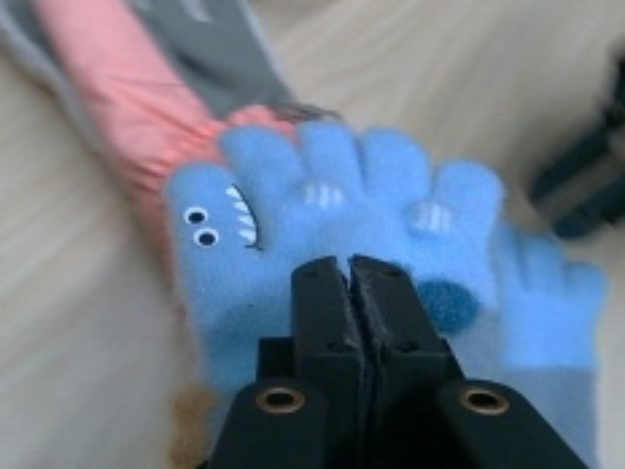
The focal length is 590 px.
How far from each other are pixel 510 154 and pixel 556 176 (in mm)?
35

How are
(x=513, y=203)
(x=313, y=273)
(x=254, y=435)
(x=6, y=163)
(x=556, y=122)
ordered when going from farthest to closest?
(x=556, y=122) → (x=513, y=203) → (x=6, y=163) → (x=313, y=273) → (x=254, y=435)

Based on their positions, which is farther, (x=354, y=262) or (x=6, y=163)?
(x=6, y=163)

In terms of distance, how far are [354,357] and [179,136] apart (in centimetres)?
14.9

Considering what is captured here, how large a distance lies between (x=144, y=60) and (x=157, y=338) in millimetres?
103

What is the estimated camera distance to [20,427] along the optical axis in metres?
0.182

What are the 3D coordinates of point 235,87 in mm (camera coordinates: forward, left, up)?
(239, 31, 59)

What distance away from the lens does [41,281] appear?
21.1 centimetres

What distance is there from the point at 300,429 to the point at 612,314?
9.19 inches

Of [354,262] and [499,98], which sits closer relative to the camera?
[354,262]

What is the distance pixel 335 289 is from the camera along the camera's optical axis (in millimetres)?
96

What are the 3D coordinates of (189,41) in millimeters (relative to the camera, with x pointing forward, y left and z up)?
(252, 52, 82)

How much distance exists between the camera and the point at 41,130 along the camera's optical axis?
251 mm

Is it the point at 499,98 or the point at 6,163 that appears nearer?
the point at 6,163

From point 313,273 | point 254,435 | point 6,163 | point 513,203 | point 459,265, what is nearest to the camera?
point 254,435

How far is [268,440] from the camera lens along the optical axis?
0.208 feet

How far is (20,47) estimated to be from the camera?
9.45 inches

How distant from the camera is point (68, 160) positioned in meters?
0.244

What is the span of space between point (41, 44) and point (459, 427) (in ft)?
0.778

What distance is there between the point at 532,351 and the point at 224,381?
15.8 cm

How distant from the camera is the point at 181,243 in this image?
127 millimetres

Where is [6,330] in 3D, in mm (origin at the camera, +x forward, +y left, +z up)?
(198, 107, -33)

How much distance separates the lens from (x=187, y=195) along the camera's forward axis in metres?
0.135
